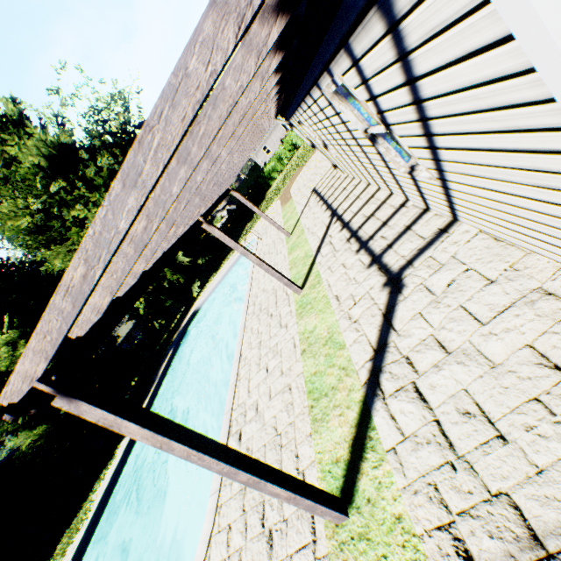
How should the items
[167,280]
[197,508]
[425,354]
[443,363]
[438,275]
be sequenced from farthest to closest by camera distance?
1. [167,280]
2. [197,508]
3. [438,275]
4. [425,354]
5. [443,363]

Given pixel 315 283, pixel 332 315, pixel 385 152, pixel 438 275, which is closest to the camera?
pixel 438 275

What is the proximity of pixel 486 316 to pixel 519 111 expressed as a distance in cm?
211

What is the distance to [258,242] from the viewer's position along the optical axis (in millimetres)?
17078

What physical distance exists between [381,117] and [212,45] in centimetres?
223

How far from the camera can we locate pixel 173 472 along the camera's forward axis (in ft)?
45.5

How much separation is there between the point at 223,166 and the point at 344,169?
236 inches

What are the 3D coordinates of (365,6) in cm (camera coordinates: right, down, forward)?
(48, -156, 160)

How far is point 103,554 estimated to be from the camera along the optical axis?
10578 millimetres

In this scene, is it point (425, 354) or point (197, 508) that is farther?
point (197, 508)

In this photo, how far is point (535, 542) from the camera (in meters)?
1.77

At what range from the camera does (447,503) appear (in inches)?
88.0

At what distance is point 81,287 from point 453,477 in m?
3.11

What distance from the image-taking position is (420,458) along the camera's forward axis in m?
2.59

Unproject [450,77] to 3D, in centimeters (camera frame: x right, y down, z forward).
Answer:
(95, -113, 156)

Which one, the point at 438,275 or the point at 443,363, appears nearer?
the point at 443,363

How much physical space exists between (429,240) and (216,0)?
4.06m

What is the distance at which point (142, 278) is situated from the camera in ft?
11.5

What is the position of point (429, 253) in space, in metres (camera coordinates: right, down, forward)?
(2.18, -0.39, 4.09)

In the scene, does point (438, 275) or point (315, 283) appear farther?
point (315, 283)

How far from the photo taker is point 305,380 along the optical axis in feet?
15.7

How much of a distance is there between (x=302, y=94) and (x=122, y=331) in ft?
257

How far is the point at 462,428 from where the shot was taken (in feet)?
8.06
